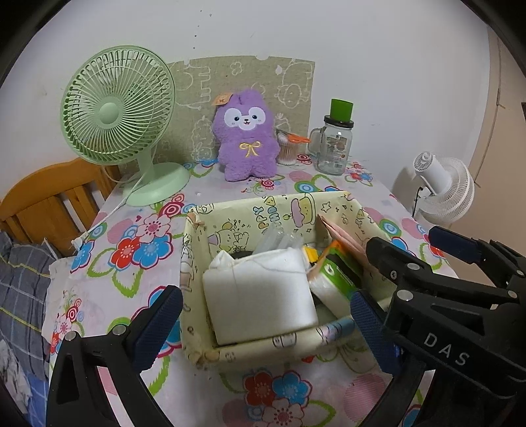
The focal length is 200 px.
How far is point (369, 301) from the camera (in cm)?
9.1
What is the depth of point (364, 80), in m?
0.422
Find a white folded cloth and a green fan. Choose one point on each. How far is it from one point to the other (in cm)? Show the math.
White folded cloth: pixel (259, 292), depth: about 15.2 cm
Green fan: pixel (118, 108), depth: about 20.0 cm
Difference in the image plane: about 31.3 cm
Depth difference = 20.0 - 15.2 = 4.8 cm
Distance = sqrt(difference in the image plane^2 + depth difference^2) = sqrt(31.3^2 + 4.8^2) = 31.7 cm
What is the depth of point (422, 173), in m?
0.513
